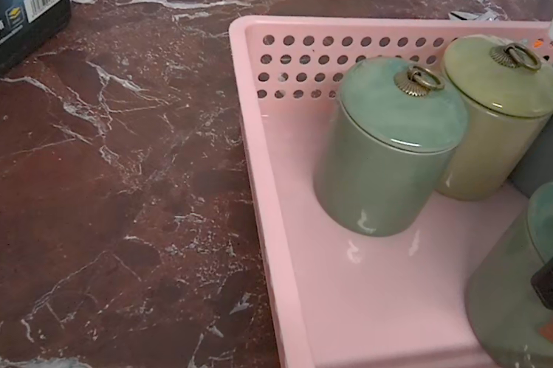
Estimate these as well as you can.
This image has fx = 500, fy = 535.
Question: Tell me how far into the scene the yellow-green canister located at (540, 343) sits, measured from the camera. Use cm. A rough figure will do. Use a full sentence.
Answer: In camera coordinates, the yellow-green canister located at (540, 343) has a depth of 26 centimeters.

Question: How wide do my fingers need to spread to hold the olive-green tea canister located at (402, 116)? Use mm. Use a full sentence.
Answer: The breadth of the olive-green tea canister located at (402, 116) is about 70 millimeters.

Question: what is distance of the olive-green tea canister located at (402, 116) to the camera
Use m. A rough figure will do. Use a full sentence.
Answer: The estimated depth of the olive-green tea canister located at (402, 116) from the camera is 0.28 meters.

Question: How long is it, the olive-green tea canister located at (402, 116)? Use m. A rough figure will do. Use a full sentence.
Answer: At its longest, the olive-green tea canister located at (402, 116) measures roughly 0.11 meters.

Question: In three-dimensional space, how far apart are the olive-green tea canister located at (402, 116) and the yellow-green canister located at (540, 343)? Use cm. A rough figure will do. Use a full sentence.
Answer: Measured point to point, the olive-green tea canister located at (402, 116) and the yellow-green canister located at (540, 343) are 13 centimeters apart.

